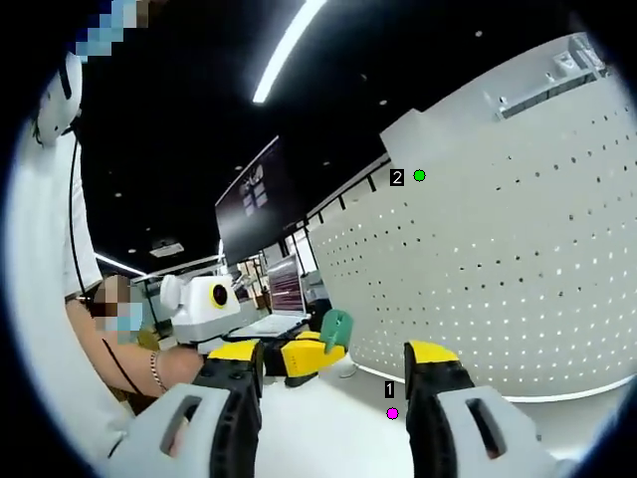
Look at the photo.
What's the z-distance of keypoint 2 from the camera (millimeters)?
~246 mm
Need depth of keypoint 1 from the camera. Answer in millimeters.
~270 mm
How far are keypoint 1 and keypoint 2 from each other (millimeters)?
~388 mm
